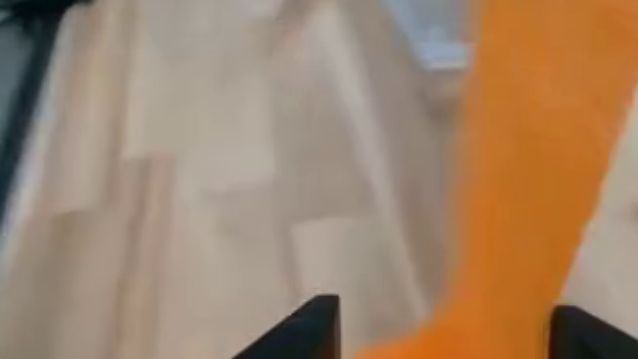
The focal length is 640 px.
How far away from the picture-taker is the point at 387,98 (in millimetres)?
398

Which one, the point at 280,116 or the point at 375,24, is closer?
the point at 280,116

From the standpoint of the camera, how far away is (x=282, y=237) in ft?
1.03

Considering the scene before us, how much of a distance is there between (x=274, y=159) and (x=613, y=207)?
181mm

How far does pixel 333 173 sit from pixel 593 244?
0.14 meters

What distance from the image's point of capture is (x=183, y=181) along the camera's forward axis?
353 mm

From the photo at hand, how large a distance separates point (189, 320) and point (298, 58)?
0.719 ft

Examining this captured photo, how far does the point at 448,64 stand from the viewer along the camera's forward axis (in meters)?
0.42

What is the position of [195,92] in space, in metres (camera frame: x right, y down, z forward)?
(-0.076, -0.054, 0.420)

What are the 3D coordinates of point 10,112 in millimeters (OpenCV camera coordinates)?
(-189, -41, 422)

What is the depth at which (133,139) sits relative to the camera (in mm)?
387

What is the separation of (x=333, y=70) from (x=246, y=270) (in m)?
0.18

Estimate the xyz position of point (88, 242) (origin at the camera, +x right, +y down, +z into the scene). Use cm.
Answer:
(-11.0, 3.1, 32.3)

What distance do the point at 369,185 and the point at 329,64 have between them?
0.410 feet

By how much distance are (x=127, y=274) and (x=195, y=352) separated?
0.194ft

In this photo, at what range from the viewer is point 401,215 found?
0.32 m

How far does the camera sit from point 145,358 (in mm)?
268

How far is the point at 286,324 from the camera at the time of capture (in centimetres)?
9.2

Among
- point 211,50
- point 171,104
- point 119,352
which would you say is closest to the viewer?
point 119,352

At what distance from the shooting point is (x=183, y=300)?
289 millimetres

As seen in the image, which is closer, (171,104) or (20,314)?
(20,314)

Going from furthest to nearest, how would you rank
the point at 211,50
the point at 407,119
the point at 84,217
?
1. the point at 211,50
2. the point at 407,119
3. the point at 84,217

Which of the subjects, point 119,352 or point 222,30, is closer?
point 119,352
